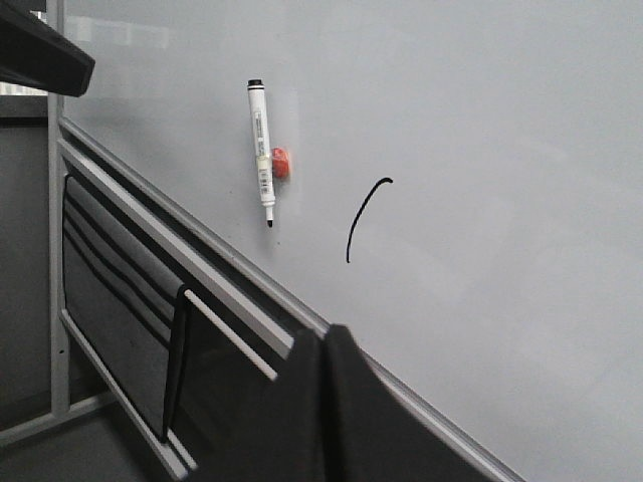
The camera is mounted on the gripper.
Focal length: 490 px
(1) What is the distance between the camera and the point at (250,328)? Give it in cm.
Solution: 55.6 centimeters
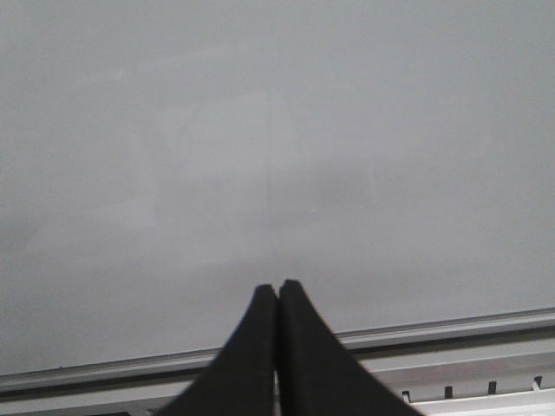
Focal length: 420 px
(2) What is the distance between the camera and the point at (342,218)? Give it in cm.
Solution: 28.1 centimeters
